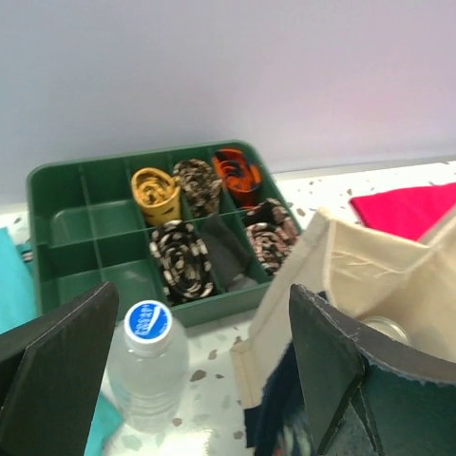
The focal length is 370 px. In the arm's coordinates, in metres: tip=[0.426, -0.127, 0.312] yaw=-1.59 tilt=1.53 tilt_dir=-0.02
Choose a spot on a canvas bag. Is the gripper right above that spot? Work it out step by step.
Canvas bag: at (435, 285)
Going straight down, the gripper lands at: (176, 438)
Error right in the picture ≈ 0.201 m
Error up in the picture ≈ 0.083 m
Picture right, in the arm's axes = (cos(yaw), sin(yaw)) = (cos(-1.59), sin(-1.59)) = (-0.019, -1.000)
Picture up, in the arm's axes = (-sin(yaw), cos(yaw)) = (1.000, -0.019)
Move = error right × picture right + error up × picture up = 0.201 × (-0.019, -1.000) + 0.083 × (1.000, -0.019) = (0.079, -0.203) m
Goal = tip + move = (0.426, -0.127) + (0.079, -0.203) = (0.505, -0.330) m
Length of the move = √(0.079² + (-0.203)²) = 0.218 m
Lined up (within 0.02 m)? 0.218 ≥ 0.02, so no
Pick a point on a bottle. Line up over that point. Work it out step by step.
Bottle: at (147, 363)
Going straight down, the gripper lands at: (176, 438)
Error right in the picture ≈ -0.026 m
Error up in the picture ≈ 0.014 m
Picture right, in the arm's axes = (cos(yaw), sin(yaw)) = (cos(-1.59), sin(-1.59)) = (-0.019, -1.000)
Picture up, in the arm's axes = (-sin(yaw), cos(yaw)) = (1.000, -0.019)
Move = error right × picture right + error up × picture up = -0.026 × (-0.019, -1.000) + 0.014 × (1.000, -0.019) = (0.014, 0.026) m
Goal = tip + move = (0.426, -0.127) + (0.014, 0.026) = (0.440, -0.101) m
Length of the move = √(0.014² + 0.026²) = 0.030 m
Lined up before moving (within 0.02 m)? 0.030 ≥ 0.02, so no
